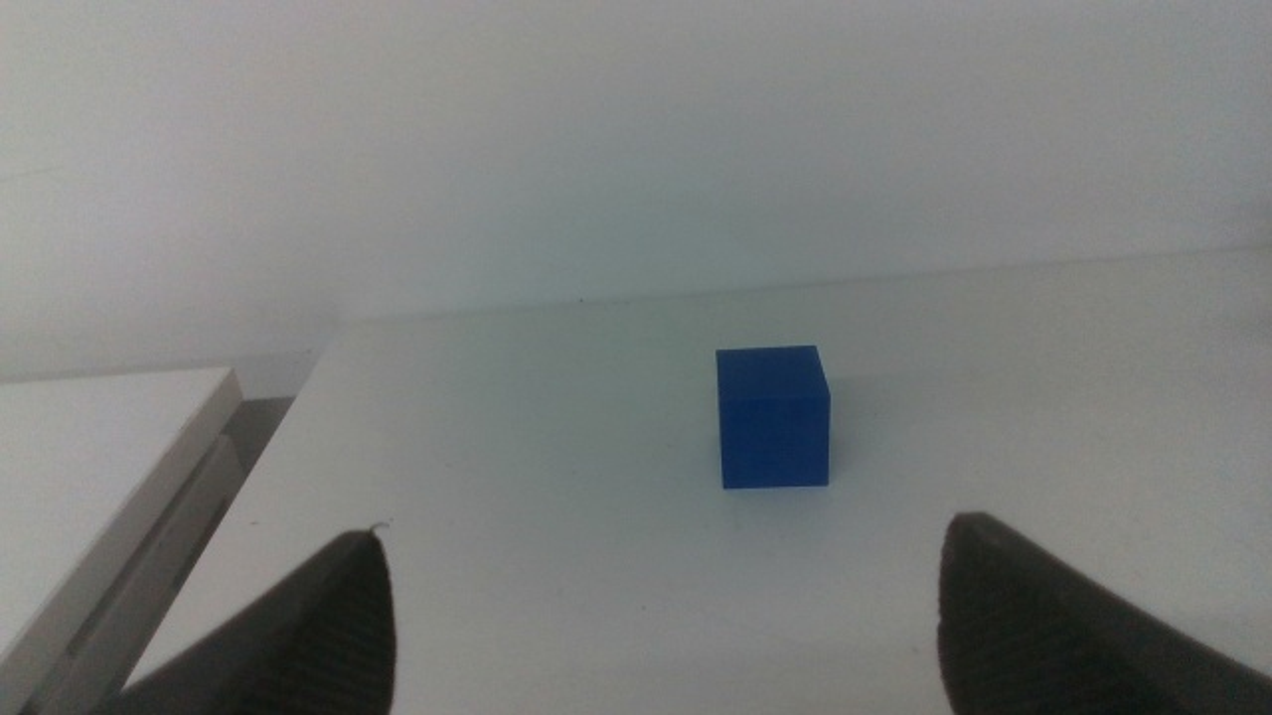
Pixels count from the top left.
**Question:** What's the actual width across the blue cube?
A. 81 mm
B. 48 mm
C. 29 mm
D. 17 mm
**Answer:** B

**Question:** Give me the depth of the blue cube.
A. 863 mm
B. 404 mm
**Answer:** B

